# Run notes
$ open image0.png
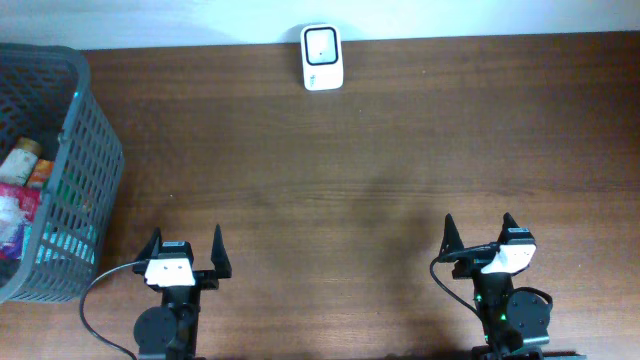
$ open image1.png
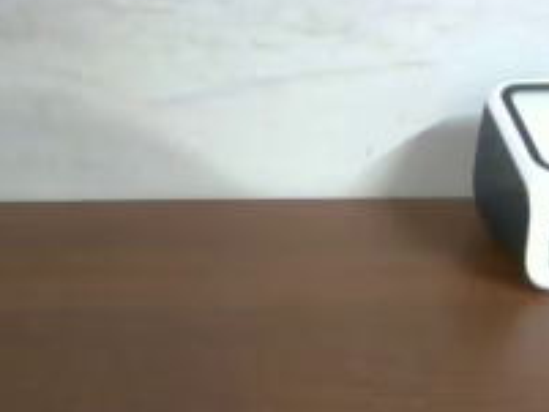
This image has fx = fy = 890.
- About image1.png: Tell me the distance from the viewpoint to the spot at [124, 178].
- ~62 cm
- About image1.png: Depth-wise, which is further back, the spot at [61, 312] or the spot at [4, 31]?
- the spot at [4, 31]
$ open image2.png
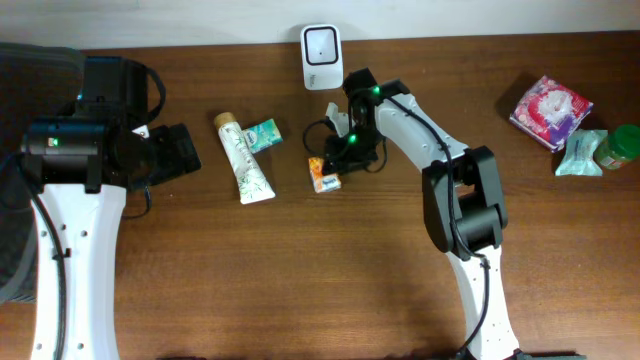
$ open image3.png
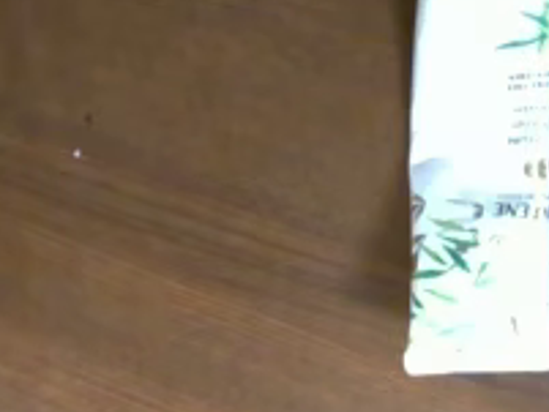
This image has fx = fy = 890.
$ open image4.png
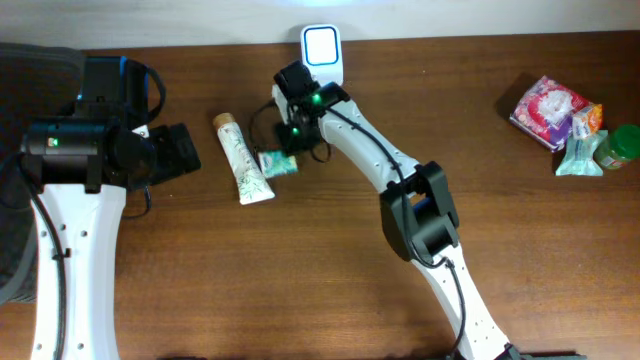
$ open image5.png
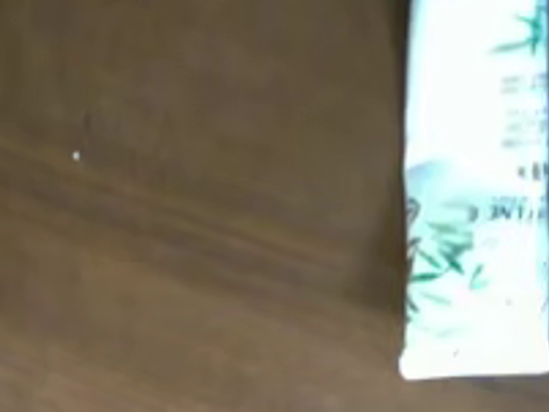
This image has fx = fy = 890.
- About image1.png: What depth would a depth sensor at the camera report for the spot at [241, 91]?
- ~61 cm
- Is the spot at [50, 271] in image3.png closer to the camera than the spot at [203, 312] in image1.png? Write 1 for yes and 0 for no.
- 1
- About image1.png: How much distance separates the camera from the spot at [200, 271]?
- ~52 cm
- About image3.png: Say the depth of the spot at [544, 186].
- ~35 cm
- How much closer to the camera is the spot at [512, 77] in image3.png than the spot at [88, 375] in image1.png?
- 7 cm
